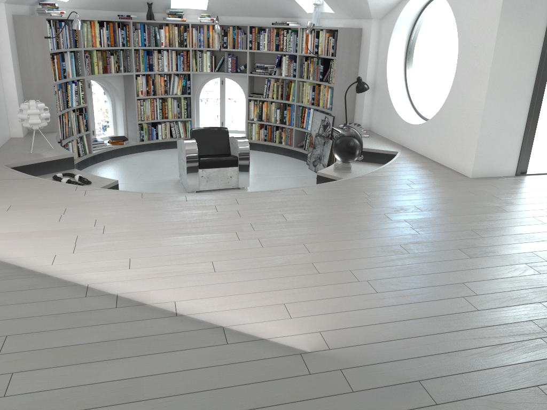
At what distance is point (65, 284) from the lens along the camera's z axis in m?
2.52

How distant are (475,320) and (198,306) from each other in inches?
54.1

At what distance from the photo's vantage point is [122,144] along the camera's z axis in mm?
7482

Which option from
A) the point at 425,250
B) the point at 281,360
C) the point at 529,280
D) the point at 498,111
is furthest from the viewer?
the point at 498,111

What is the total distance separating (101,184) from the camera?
15.1 ft

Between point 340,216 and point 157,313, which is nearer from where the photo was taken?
point 157,313

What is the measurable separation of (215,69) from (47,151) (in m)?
3.56

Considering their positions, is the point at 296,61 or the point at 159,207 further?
the point at 296,61

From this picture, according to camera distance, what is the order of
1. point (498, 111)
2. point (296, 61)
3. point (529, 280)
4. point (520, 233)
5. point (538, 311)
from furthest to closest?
point (296, 61) → point (498, 111) → point (520, 233) → point (529, 280) → point (538, 311)

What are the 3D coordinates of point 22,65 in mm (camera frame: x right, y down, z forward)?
(-2958, -1477, 5573)

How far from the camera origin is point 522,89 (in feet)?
14.7

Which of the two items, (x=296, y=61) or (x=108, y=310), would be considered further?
(x=296, y=61)

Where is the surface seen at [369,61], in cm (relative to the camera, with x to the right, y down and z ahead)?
(130, -174, 637)

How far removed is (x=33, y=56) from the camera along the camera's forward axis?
5.57 meters

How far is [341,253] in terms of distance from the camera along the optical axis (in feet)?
9.77

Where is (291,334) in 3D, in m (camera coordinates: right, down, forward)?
(0.08, 0.66, 2.18)

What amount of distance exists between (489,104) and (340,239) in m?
2.31

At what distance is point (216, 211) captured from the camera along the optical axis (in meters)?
3.59

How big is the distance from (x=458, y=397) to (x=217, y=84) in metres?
31.4

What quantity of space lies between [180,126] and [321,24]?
2.84 meters

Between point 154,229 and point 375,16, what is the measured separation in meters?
4.38

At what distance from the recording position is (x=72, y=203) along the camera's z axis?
3628 mm

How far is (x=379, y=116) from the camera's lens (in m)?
6.41
